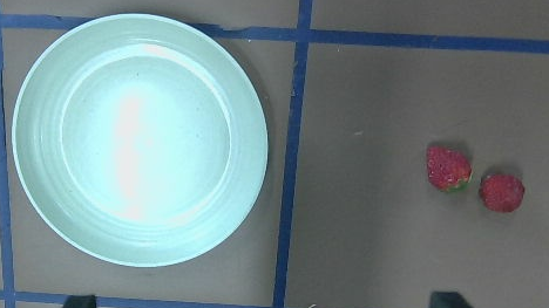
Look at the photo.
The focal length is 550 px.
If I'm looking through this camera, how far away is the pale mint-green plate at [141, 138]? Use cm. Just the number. 43.3
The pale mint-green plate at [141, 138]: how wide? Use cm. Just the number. 19.3
